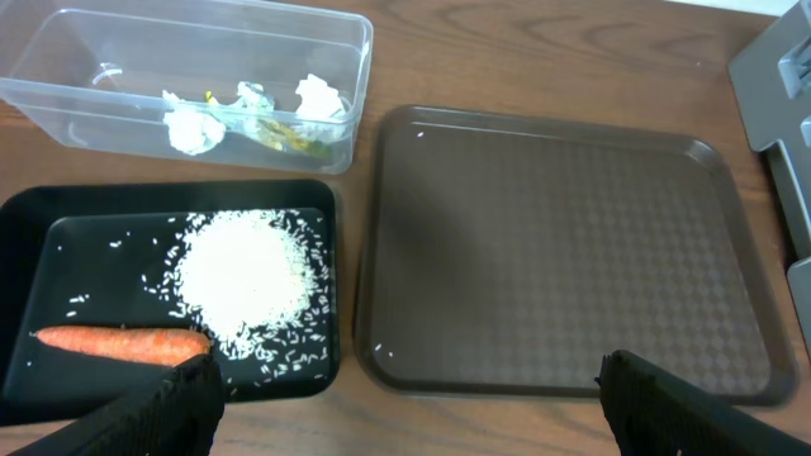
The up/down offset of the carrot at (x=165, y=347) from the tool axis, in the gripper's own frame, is 15.0 centimetres down.
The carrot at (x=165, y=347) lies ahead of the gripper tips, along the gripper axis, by 17.3 centimetres.
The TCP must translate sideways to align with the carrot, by 18.9 centimetres left.
